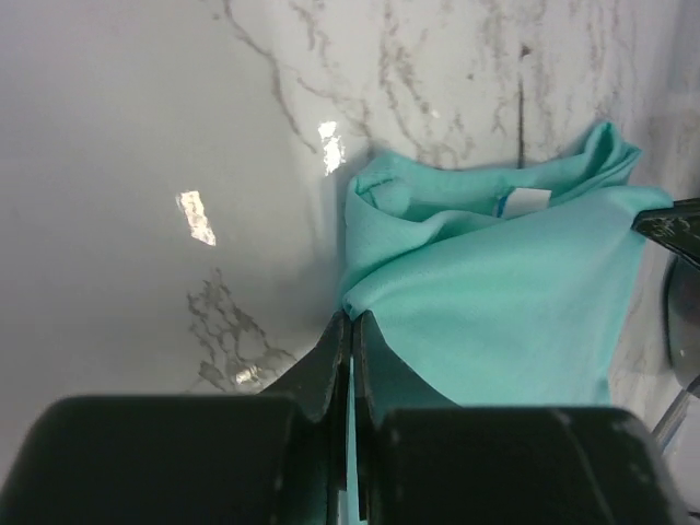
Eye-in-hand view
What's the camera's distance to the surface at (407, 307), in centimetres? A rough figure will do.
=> Roughly 16 cm
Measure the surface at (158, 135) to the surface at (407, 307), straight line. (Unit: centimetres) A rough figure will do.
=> Roughly 10 cm
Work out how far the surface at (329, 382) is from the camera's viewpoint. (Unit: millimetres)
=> Roughly 85 mm
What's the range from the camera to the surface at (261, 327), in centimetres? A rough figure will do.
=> Roughly 13 cm
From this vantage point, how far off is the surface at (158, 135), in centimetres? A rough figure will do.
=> Roughly 10 cm
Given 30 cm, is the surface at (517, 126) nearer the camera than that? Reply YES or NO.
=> YES
